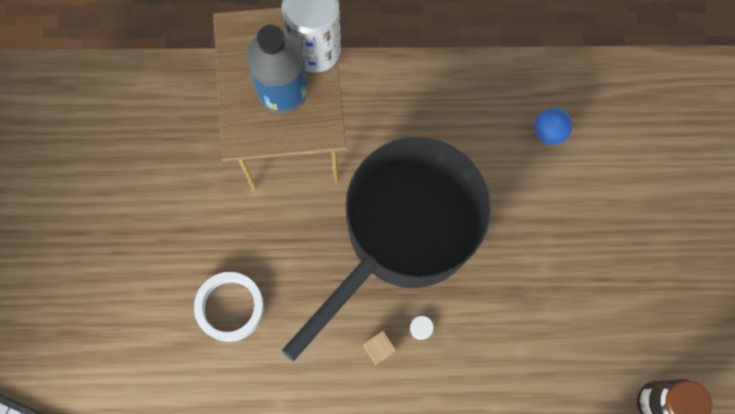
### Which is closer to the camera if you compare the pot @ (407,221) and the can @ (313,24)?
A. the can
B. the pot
A. the can

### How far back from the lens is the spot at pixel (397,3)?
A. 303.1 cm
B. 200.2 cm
B. 200.2 cm

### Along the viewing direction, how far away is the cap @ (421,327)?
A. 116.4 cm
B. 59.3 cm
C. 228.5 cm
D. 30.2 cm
A. 116.4 cm

